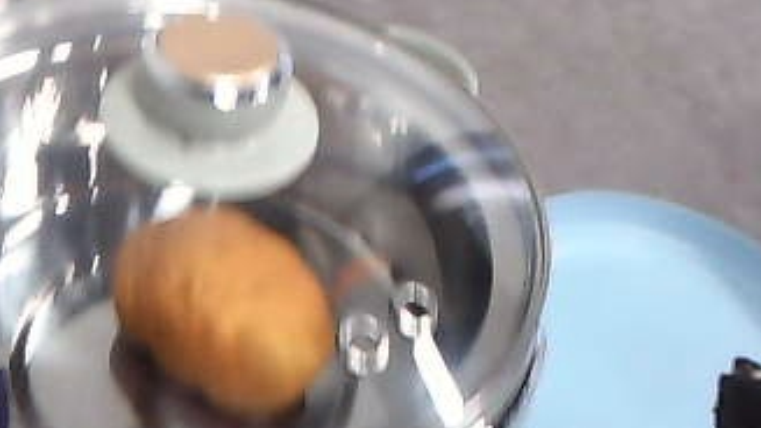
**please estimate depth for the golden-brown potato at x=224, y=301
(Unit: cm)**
37.1 cm.

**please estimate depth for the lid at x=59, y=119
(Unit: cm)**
41.5 cm.

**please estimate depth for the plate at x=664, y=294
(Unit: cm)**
55.2 cm.

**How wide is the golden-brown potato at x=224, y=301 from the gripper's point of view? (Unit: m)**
Something like 0.088 m.

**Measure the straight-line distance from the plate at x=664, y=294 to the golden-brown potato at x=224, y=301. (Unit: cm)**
27.4 cm or so.

